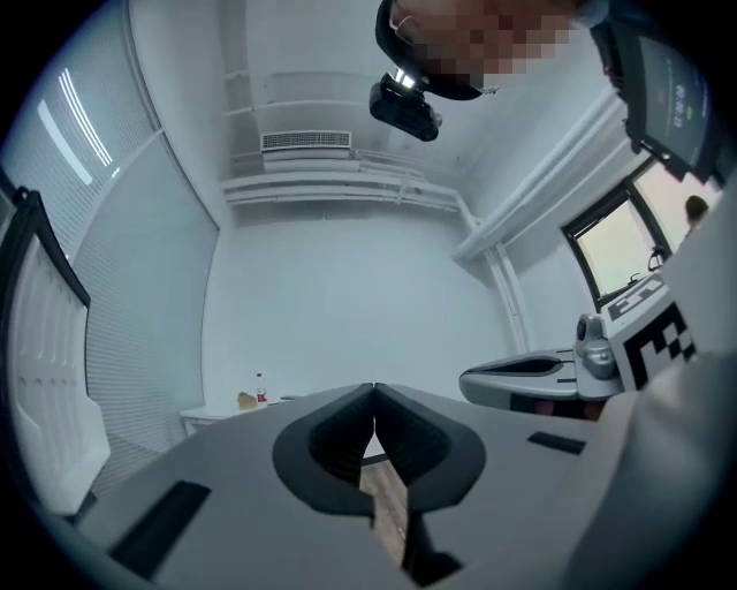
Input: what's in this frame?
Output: A fisheye view past closed gripper jaws into a white room with pipes along the ceiling, a table at the back holding a bottle, a second gripper with a black-and-white marker on the right, and a person partly in view at the top.
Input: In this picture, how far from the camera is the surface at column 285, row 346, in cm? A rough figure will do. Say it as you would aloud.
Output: one hundred thirty-eight centimetres
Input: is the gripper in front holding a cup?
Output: No, its jaws are empty.
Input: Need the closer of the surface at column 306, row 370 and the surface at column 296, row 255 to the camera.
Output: the surface at column 306, row 370
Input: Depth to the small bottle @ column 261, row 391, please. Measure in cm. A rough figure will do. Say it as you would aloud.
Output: ninety-eight centimetres
